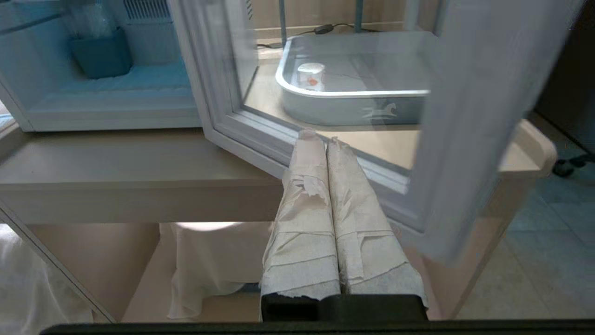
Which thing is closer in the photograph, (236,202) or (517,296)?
(236,202)

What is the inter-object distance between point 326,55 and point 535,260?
4.044 feet

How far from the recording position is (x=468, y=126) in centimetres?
19.8

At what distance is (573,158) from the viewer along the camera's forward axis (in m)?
1.532

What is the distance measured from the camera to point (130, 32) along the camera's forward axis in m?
0.612

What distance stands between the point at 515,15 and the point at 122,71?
649mm

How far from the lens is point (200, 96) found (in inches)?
16.16

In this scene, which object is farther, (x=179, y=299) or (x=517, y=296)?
(x=517, y=296)

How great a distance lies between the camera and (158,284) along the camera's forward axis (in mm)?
846

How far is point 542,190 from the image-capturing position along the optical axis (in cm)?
149.4

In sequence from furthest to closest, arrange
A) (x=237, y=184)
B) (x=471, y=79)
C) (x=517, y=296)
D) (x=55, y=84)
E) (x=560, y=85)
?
(x=560, y=85), (x=517, y=296), (x=55, y=84), (x=237, y=184), (x=471, y=79)

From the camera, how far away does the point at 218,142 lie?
440mm

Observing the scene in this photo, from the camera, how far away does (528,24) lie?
153 mm

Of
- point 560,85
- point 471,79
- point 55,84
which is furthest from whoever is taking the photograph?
point 560,85

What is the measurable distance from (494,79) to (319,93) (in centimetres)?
33.5

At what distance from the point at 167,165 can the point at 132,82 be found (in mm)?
229

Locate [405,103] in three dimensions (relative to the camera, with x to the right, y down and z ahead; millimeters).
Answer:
(170, -107, 483)

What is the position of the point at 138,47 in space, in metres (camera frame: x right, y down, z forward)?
(-0.336, -0.257, 0.632)

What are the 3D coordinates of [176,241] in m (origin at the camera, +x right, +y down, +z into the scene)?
(-0.287, 0.168, 0.712)

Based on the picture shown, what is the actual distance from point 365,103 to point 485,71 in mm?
316

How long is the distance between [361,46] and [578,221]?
1.385 m

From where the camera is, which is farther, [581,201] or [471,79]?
[581,201]

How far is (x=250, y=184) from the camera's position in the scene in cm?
43.1
